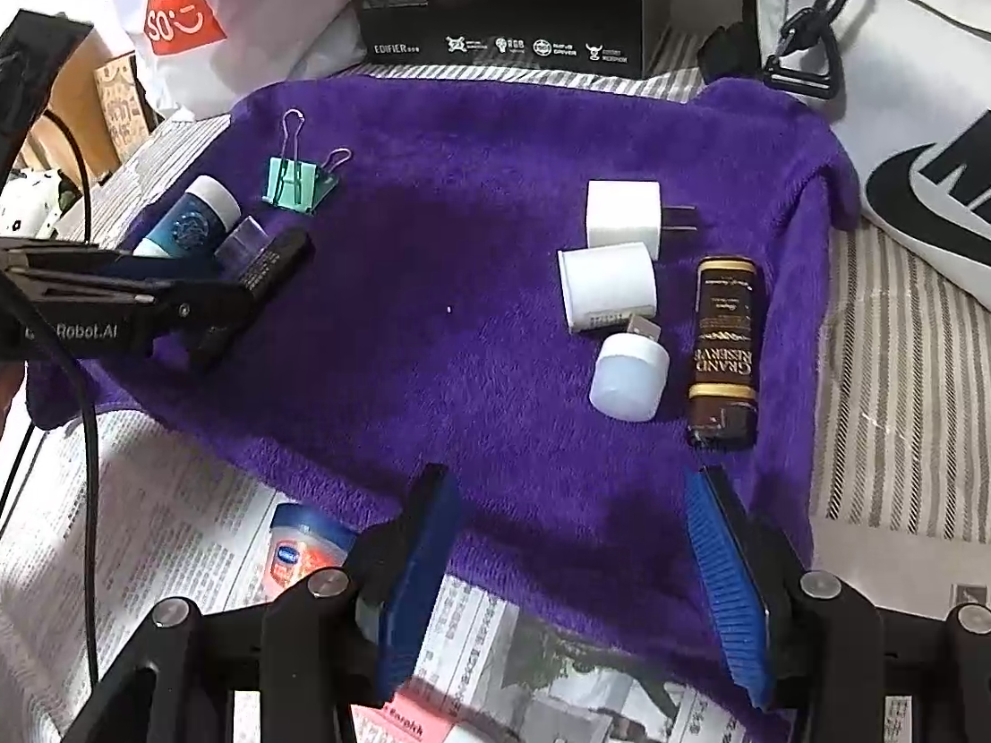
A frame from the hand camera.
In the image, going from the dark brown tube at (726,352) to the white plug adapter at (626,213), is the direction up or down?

Up.

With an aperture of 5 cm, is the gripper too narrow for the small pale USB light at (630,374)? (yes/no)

No.

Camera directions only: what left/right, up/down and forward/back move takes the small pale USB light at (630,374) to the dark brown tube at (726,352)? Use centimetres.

3.5 cm to the right, 0.7 cm up, 1.3 cm forward.

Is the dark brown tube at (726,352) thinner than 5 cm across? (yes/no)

Yes.

